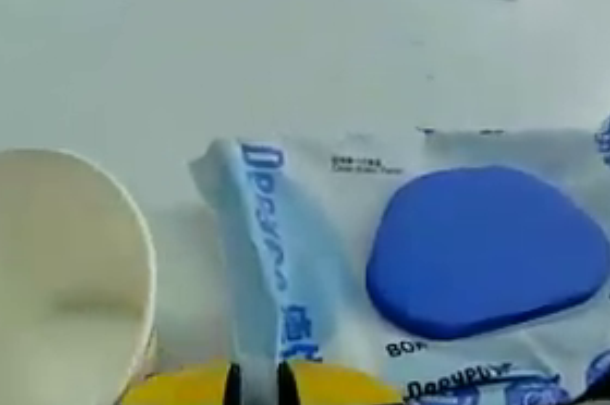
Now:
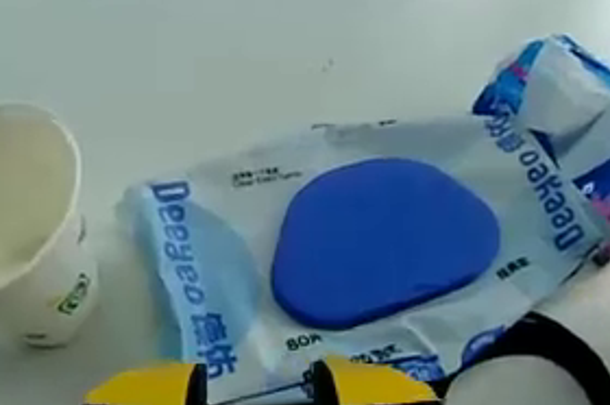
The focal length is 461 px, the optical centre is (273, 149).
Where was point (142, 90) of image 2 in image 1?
[178, 119]
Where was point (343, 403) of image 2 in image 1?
on the gripper
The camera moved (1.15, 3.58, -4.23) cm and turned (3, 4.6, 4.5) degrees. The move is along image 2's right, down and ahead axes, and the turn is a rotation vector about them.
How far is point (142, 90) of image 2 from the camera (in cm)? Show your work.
Same point in image 1: (178, 119)
Lens distortion: small
With the camera's turn undone = (178, 119) rotated by (-3, -4.6, -4.5) degrees = (138, 152)
Shift in y = 152 - 90 = 62 px
Pixels from centre = 152 - 149 = 3 px
Depth = (focal length * move down - pixels from centre * move ahead) / shift = (461 * 3.58 - 3 * (-4.23)) / 62 = (1650.38 - (-12.69)) / 62 = 1663.07 / 62 = 26.8 cm
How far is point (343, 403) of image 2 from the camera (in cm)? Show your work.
Same point in image 1: it moves with the camera, so can't triangulate
Depth by eye: about 8.4 cm
